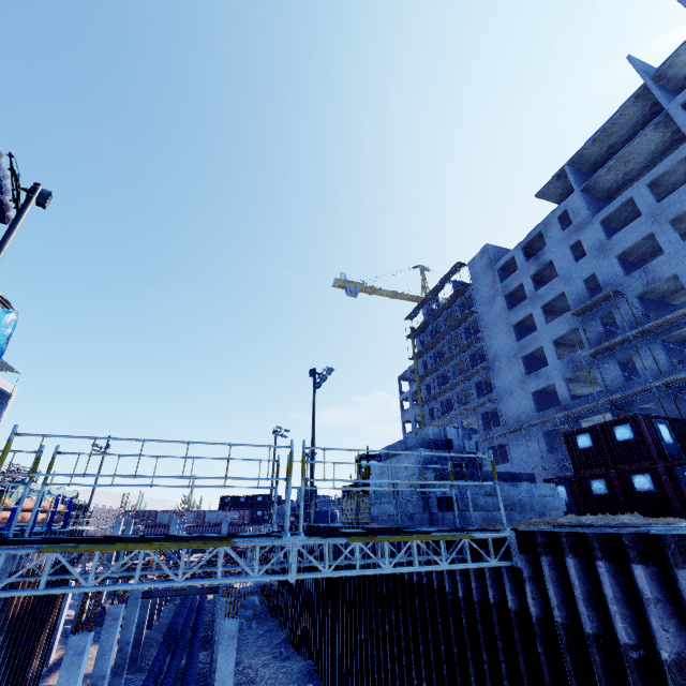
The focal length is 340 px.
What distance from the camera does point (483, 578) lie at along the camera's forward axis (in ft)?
22.9

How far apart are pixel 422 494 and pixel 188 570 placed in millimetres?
7099

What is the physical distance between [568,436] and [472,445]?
1486 cm

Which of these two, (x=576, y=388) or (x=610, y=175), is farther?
(x=576, y=388)

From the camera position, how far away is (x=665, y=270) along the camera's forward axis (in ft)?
83.1

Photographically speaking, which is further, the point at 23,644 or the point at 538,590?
the point at 23,644

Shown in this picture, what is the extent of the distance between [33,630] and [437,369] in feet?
154

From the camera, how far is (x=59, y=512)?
1728cm

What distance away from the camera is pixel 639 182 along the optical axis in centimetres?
2789

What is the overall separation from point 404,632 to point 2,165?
63.6 ft

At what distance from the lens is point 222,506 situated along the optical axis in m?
68.3

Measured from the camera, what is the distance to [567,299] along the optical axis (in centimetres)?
3272

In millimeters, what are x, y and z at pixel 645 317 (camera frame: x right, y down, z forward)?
(23091, -1921, 26156)

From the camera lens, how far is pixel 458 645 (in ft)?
23.9

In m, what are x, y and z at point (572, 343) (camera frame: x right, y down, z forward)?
(23.82, 0.06, 35.53)

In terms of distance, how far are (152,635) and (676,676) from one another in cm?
3361

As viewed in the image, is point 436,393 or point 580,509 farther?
point 436,393

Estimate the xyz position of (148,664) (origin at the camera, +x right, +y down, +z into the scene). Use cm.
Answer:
(-1246, 2056, 2197)

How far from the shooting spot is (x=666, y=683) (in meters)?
4.07

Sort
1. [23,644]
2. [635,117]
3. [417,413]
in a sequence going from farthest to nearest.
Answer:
[417,413]
[635,117]
[23,644]

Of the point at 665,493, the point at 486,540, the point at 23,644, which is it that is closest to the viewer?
the point at 486,540

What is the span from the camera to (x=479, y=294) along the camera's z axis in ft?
148

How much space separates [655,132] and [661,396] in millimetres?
21666
